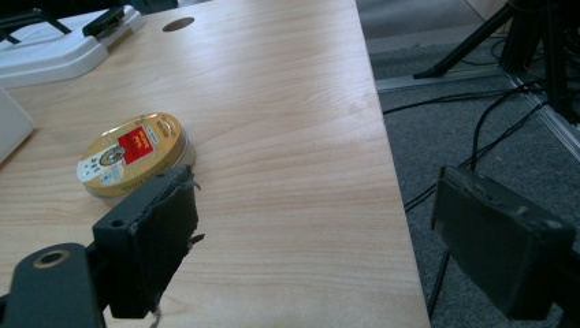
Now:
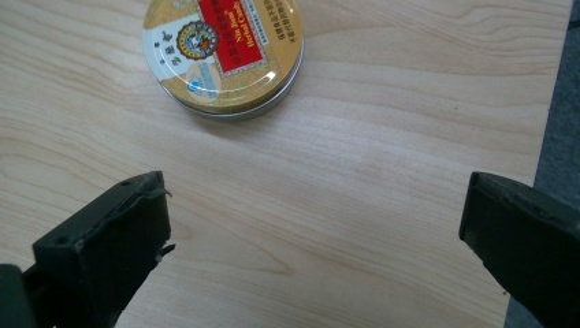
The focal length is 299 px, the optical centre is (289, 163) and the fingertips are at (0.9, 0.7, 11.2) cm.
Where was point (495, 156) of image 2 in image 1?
[355, 160]
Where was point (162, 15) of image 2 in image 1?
[93, 151]
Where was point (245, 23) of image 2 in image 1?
[145, 138]
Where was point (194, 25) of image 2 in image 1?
[113, 149]
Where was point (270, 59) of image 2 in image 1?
[158, 149]
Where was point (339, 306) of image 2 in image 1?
out of view
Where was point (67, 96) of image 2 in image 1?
[25, 231]
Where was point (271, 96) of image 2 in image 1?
[162, 170]
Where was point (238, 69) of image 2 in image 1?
[137, 160]
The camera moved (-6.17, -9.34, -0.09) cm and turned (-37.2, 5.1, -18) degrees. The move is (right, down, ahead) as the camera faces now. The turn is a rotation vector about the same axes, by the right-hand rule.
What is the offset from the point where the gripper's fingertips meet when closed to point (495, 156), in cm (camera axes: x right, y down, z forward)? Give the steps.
Same point in image 1: (355, 160)
Lens distortion: small
Corrected for the turn = (355, 160) rotated by (37.2, -5.1, 18) degrees = (372, -38)
Disparity in y = -38 − 156 = -194 px
Pixels from centre = -38 − 163 = -201 px
Depth = (focal length × move down − pixels from centre × move ahead) ÷ disparity = (299 × (-9.34) − (-201) × (-0.09)) ÷ (-194) = (-2792.66 − 18.09) ÷ (-194) = -2810.75 ÷ (-194) = 14.5 cm
Right of the camera = (x − centre x) × depth ÷ focal length = (495 − 289) × 14.5 ÷ 299 = 10.0 cm
Down from the camera = (y − centre y) × depth ÷ focal length = (156 − 163) × 14.5 ÷ 299 = -0.3 cm
Offset = (right, down, depth) − fingertips = (10.0, -0.3, 14.5) − (0.9, 0.7, 11.2) = (9.1, -1.0, 3.3) cm
Would the fingertips close on that exact spot? no
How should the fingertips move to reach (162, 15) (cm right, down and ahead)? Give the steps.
Same point in image 1: (93, 151)
Lens distortion: small
Corrected for the turn = (93, 151) rotated by (37.2, -5.1, 18) degrees = (18, -206)
Disparity in y = -206 − 15 = -221 px
Pixels from centre = -206 − 163 = -369 px
Depth = (focal length × move down − pixels from centre × move ahead) ÷ disparity = (299 × (-9.34) − (-369) × (-0.09)) ÷ (-221) = (-2792.66 − 33.21) ÷ (-221) = -2825.87 ÷ (-221) = 12.8 cm
Right of the camera = (x − centre x) × depth ÷ focal length = (162 − 289) × 12.8 ÷ 299 = -5.4 cm
Down from the camera = (y − centre y) × depth ÷ focal length = (15 − 163) × 12.8 ÷ 299 = -6.3 cm
Offset = (right, down, depth) − fingertips = (-5.4, -6.3, 12.8) − (0.9, 0.7, 11.2) = (-6.3, -7.0, 1.6) cm
Would the fingertips close on that exact spot? no
